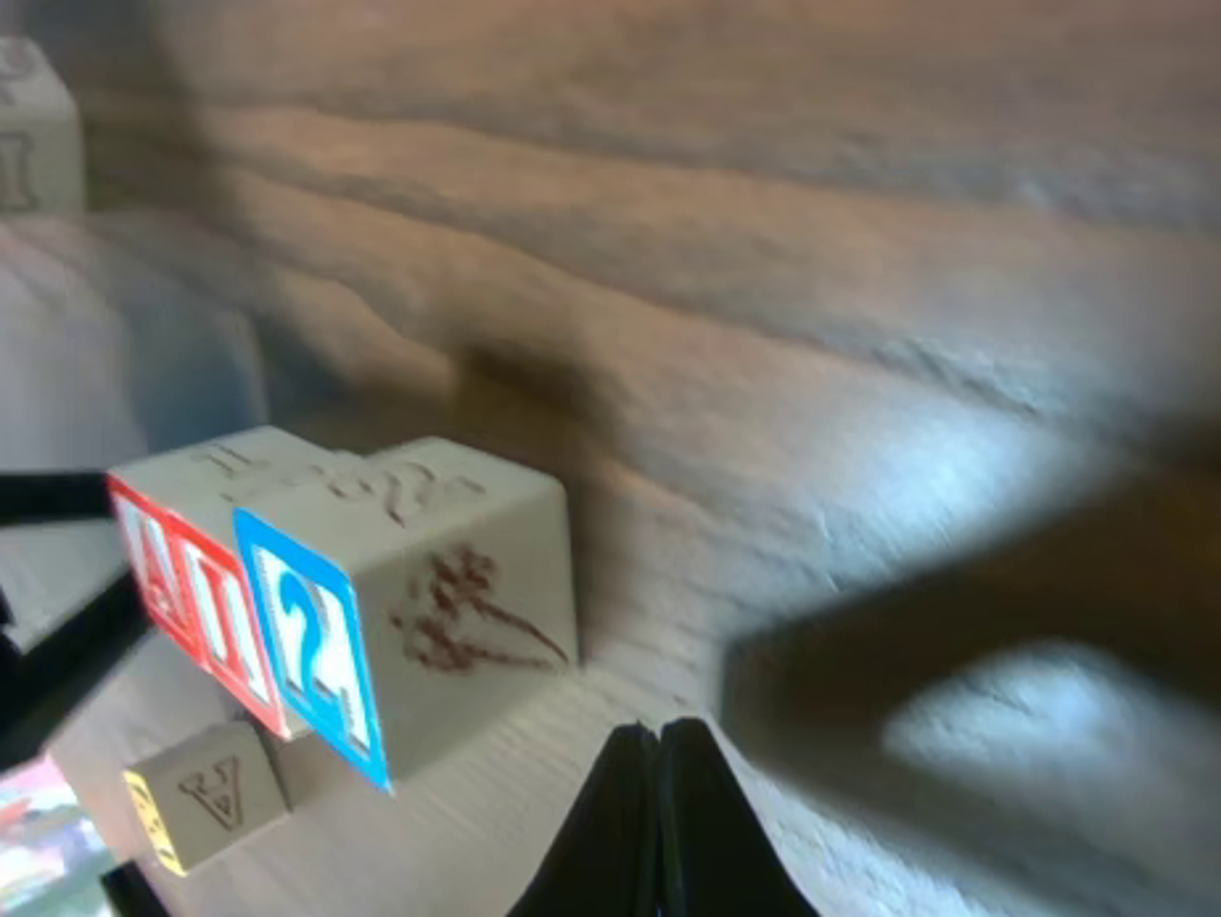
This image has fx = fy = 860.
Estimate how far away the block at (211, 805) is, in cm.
23.4
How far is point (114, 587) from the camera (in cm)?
17.3
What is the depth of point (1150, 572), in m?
0.062
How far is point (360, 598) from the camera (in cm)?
8.8
